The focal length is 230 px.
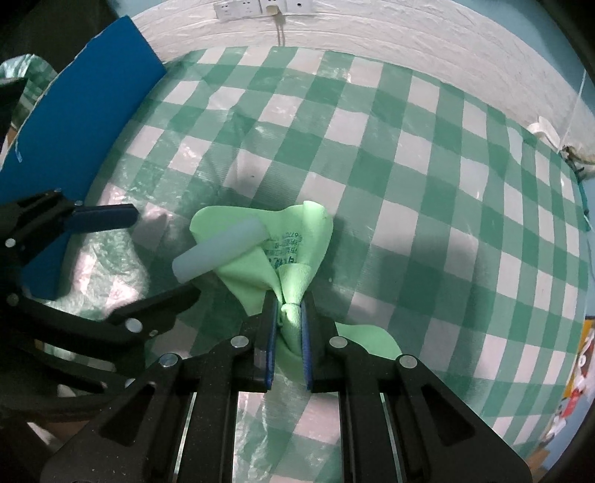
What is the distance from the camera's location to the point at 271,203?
5.81 inches

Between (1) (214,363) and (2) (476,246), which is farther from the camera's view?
(2) (476,246)

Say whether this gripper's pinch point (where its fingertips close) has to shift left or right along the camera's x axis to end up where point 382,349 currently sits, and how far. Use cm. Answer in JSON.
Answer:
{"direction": "right", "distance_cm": 4.8}

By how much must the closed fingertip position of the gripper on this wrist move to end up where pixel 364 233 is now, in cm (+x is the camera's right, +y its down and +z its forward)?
(4.7, -4.1, 0.8)

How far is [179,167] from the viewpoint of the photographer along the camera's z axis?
15.9 cm

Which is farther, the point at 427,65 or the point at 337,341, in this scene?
the point at 427,65

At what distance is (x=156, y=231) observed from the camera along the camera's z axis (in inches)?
5.80

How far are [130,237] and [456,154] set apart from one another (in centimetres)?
26.4

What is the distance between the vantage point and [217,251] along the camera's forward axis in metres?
0.104

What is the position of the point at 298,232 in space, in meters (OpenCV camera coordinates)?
(0.005, -0.004, 0.118)

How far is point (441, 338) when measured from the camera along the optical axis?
4.48 inches

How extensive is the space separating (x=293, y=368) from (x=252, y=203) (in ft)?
0.338

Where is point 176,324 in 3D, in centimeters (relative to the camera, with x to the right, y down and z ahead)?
(-7.3, 5.5, 13.0)

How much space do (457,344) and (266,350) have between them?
130 millimetres

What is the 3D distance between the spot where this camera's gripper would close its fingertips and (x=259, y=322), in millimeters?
43

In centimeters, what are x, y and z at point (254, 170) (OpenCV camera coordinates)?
(-2.3, -4.9, 15.4)

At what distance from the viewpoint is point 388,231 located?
13.6cm

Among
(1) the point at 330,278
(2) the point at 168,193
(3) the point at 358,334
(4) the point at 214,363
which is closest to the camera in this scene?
(4) the point at 214,363

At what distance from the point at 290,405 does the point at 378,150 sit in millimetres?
178

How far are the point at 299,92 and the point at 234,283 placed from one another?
15.8 centimetres

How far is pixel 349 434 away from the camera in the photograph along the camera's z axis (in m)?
0.040

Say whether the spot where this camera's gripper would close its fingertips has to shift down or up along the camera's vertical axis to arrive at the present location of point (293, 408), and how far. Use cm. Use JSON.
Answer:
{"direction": "down", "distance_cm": 6.1}

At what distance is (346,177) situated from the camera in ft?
0.481

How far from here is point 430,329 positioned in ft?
0.383

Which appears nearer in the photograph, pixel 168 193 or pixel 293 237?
pixel 293 237

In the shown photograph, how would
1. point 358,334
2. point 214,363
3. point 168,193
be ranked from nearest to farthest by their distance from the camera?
1. point 214,363
2. point 358,334
3. point 168,193

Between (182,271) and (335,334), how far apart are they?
0.074 metres
